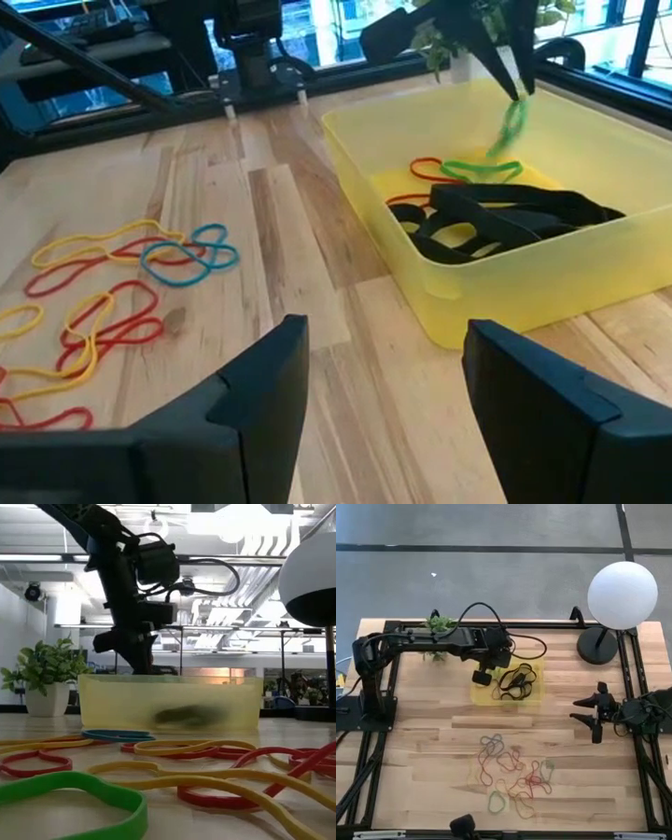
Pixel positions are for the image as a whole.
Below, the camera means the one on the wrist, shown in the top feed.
Am I right that the point at (607, 25) is closer to the camera than the bin seen at (592, 280), or not? Yes or no?
No.
What distance separates the point at (102, 127) from the bin seen at (592, 280), in millimeters? Roughly is fine.
651 mm.
How much farther off is the point at (65, 152) than the point at (196, 261), in millimeters? Roughly is fine.
281 mm.
distance the point at (161, 301) and the point at (592, 131)
Give it in millimeters. Roughly is fine.
339 mm.
